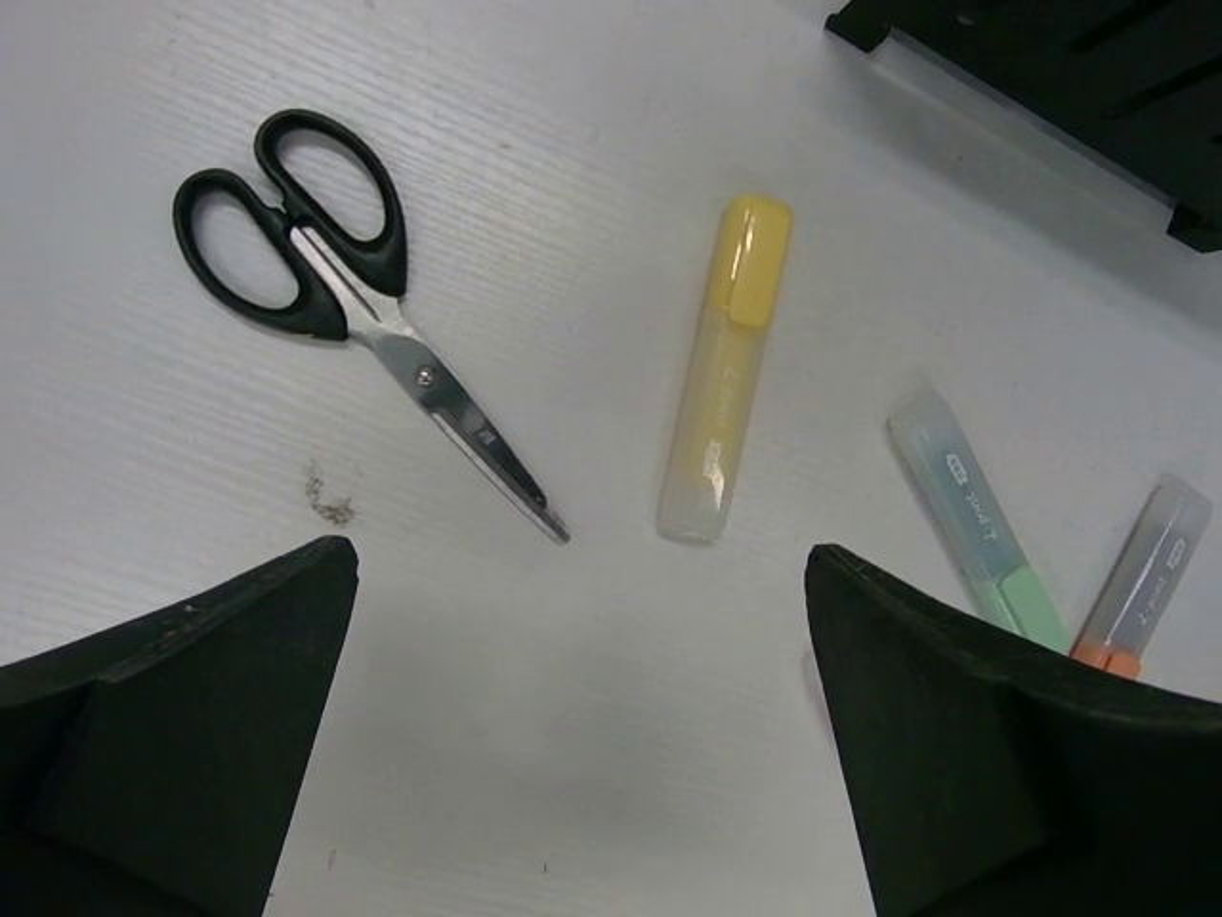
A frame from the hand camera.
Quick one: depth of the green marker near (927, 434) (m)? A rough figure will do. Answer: 0.27 meters, roughly.
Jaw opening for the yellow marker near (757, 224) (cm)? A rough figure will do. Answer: 2 centimeters or so.
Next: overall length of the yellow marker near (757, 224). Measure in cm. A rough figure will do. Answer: About 12 centimeters, I think.
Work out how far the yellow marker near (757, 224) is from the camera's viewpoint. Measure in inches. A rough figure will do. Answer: It's about 10 inches away.
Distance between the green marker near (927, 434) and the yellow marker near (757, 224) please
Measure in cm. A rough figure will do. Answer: That's roughly 10 centimeters.
